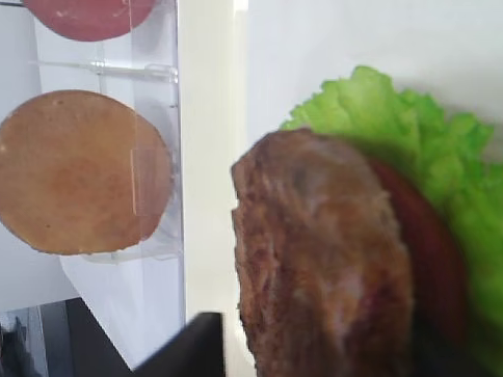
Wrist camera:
Q1. For alignment with the lettuce leaf located at (487, 203), is a left correction of the hand required? Format: JSON
A1. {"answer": false}

